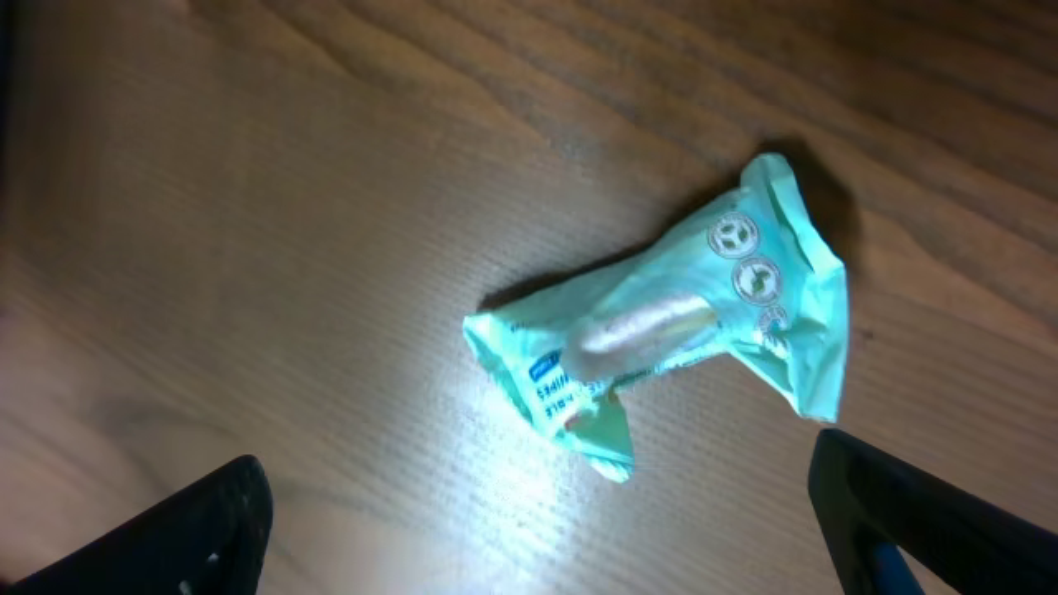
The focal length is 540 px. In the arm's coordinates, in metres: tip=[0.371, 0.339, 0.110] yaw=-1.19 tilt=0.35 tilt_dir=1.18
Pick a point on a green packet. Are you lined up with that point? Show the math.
Green packet: pixel (733, 290)
Spot straight below the gripper: (586, 365)
Gap right in the image ≈ 0.040 m
Gap up in the image ≈ 0.025 m
Image right, in the arm's axes = (cos(yaw), sin(yaw)) = (cos(-1.19), sin(-1.19)) = (0.372, -0.928)
Image up, in the arm's axes = (-sin(yaw), cos(yaw)) = (0.928, 0.372)
Move = gap right * image right + gap up * image up = 0.040 * (0.372, -0.928) + 0.025 * (0.928, 0.372) = (0.038, -0.028) m
Goal = tip + move = (0.371, 0.339) + (0.038, -0.028) = (0.409, 0.311) m
Distance to move = sqrt(0.038^2 + (-0.028)^2) = 0.047 m
Lined up (within 0.02 m)? 0.047 >= 0.02, so no
